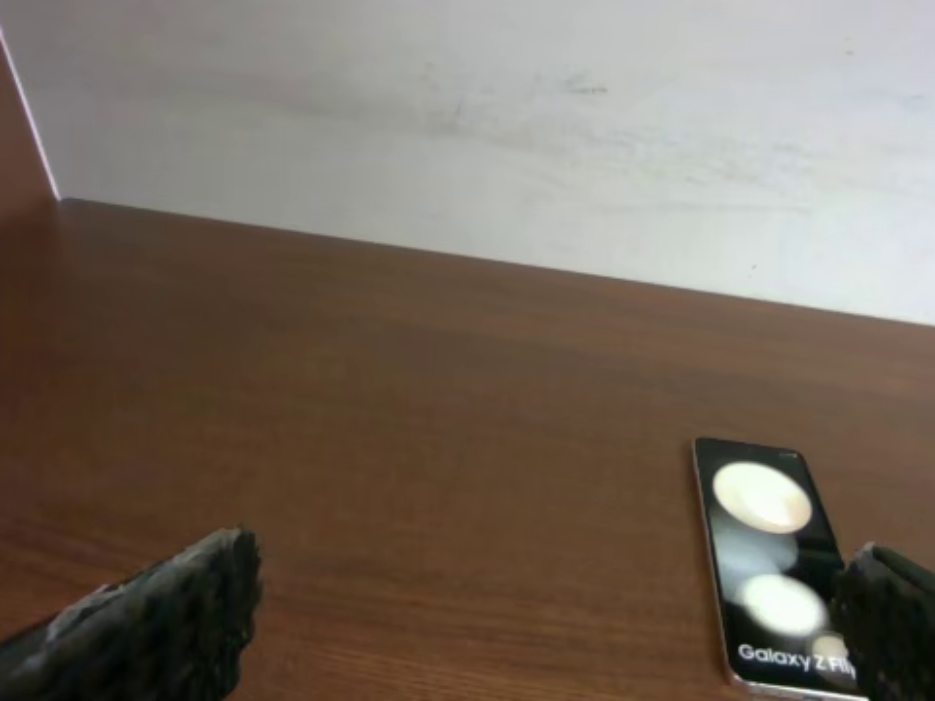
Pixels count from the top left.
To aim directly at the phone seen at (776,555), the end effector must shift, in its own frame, down.
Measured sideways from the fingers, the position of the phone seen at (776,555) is 11.1 cm right.
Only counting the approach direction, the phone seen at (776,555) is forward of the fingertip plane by 17.7 cm.
